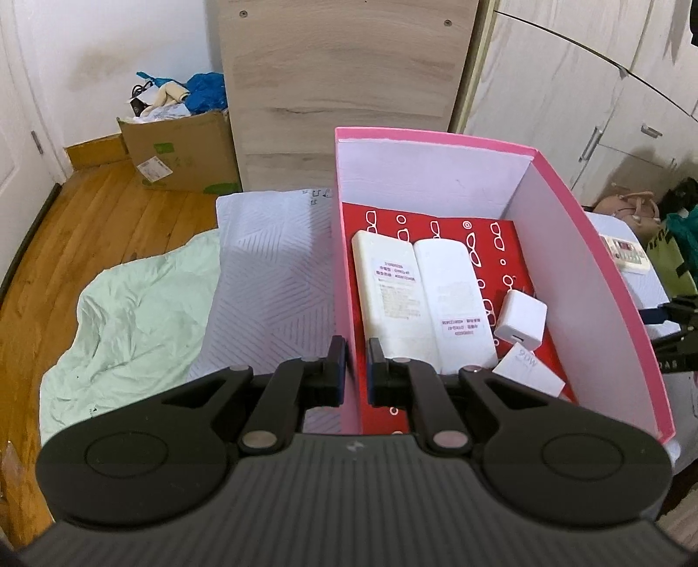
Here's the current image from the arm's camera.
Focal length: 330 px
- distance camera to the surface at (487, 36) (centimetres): 43
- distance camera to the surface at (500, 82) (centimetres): 50
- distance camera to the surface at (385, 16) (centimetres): 43
